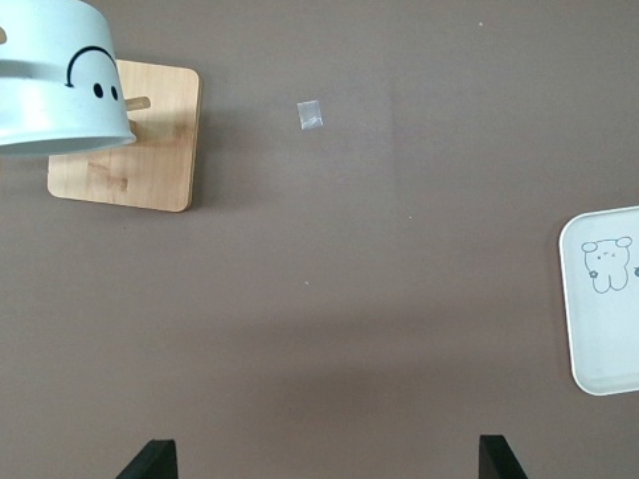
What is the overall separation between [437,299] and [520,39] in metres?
0.309

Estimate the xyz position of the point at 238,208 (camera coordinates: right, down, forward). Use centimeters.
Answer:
(-9.1, -3.5, 59.9)

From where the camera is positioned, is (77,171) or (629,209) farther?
(77,171)

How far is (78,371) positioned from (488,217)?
1.690ft

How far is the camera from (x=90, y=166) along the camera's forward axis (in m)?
0.601

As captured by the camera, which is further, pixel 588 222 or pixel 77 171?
pixel 77 171

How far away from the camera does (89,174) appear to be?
602mm

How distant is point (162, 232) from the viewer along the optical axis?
1.996 feet

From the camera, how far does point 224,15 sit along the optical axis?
58.6 centimetres

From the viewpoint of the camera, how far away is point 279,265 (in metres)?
0.600

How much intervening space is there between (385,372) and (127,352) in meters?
0.305

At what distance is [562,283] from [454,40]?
30.5 cm

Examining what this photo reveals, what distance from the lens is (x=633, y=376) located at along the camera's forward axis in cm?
56.8

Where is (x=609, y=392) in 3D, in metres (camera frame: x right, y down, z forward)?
(0.343, 0.181, 0.572)

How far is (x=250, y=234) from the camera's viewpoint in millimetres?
600

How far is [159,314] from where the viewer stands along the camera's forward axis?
0.615m

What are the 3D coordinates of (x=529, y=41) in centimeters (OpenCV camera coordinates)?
(23.6, -22.2, 56.1)

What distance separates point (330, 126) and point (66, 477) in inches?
20.69

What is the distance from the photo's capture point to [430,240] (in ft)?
1.914

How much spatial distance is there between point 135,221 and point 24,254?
13.7 cm
